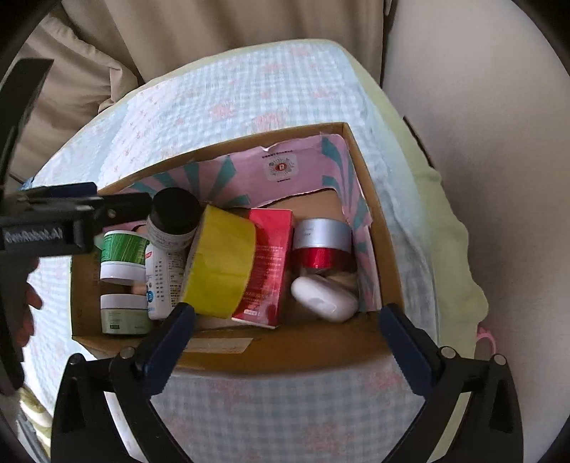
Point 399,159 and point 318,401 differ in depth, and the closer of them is point 318,401.
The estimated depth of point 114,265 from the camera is 0.19 metres.
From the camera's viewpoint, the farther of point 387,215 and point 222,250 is point 387,215.
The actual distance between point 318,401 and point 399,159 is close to 0.30 metres.
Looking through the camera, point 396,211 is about 0.22 metres away.
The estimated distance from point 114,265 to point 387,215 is 0.32 metres.
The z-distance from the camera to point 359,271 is 0.18 metres.
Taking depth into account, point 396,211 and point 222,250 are 0.19 metres apart.
